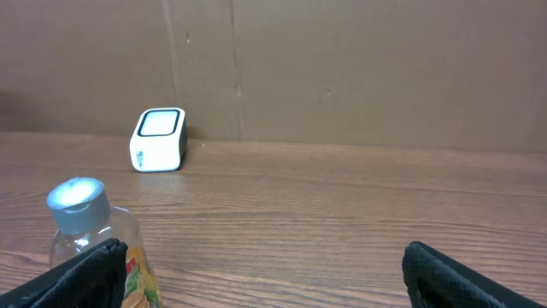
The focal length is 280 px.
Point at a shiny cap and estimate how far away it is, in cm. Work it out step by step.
Pixel: (79, 204)
Endpoints: (71, 179), (86, 232)
Size in pixels = √((86 − 71)² + (232 − 179)²) = 55 px
Real size ≈ 3.7 cm
Distance = focal length × real size / size in pixels = 280 × 3.7 / 55 = 18.8 cm
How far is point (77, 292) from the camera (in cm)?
7.1
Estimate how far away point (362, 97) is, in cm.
57.5
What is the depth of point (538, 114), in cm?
53.8
